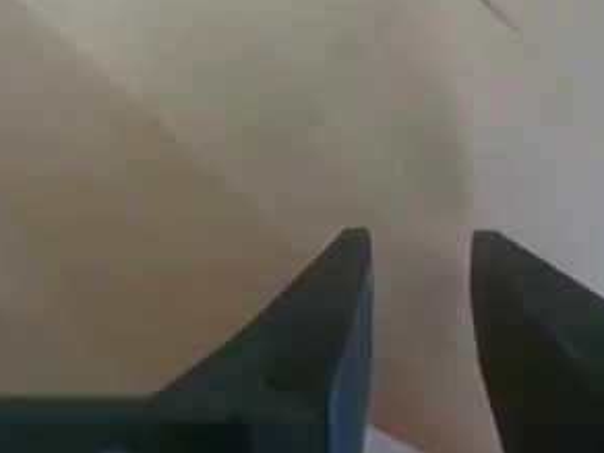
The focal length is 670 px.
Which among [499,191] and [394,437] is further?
[394,437]

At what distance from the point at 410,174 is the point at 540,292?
0.037m

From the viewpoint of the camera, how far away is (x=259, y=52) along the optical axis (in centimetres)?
11.3

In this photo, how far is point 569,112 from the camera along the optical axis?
10.1cm

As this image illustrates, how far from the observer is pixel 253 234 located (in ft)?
0.415

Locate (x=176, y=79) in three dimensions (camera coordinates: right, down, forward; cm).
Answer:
(-2.2, -2.6, 12.0)

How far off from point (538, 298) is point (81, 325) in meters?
0.100

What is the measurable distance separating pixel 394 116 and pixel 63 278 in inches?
3.07

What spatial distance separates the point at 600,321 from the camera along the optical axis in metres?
0.074

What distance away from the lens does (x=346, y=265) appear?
0.096 m

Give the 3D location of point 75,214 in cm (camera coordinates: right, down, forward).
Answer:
(-4.4, -0.3, 13.7)

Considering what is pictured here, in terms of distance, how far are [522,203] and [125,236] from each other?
7.6cm

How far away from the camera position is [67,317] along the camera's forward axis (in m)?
0.147

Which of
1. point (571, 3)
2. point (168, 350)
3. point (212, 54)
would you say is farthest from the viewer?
point (168, 350)

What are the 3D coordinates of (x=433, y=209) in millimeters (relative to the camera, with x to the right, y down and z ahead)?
(23, -3, 114)

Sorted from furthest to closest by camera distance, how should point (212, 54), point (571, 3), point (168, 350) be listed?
point (168, 350)
point (212, 54)
point (571, 3)

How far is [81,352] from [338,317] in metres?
0.088

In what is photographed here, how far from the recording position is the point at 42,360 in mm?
154

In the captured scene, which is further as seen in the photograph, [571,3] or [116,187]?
[116,187]

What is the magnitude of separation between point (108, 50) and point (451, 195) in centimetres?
6.6

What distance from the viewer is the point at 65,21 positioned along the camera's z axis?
4.81 inches

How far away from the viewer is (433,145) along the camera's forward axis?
0.361 feet

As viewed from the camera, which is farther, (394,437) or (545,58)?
(394,437)
